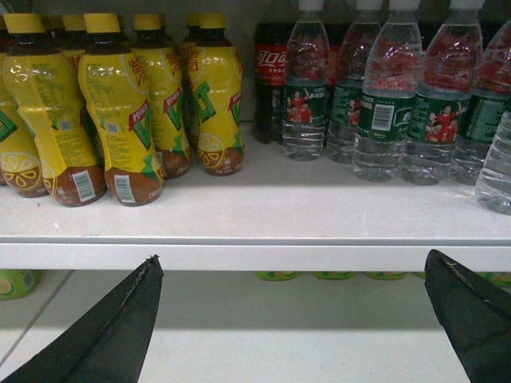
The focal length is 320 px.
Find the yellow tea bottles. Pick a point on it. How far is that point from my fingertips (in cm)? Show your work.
Where the fingertips would meet: pixel (289, 271), depth: about 10.0 cm
Yellow tea bottles: pixel (120, 120), depth: about 32.7 cm
Forward = object depth - fingertip depth = 32.7 - 10.0 = 22.7 cm
Right of the fingertips: about -15.2 cm
Down from the fingertips: about -10.3 cm
Distance = sqrt(forward^2 + right^2 + down^2) = sqrt(22.7^2 + (-15.2)^2 + (-10.3)^2) = 29.2 cm
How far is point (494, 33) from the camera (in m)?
0.377
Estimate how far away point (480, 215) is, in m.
0.369
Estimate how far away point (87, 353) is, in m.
0.064
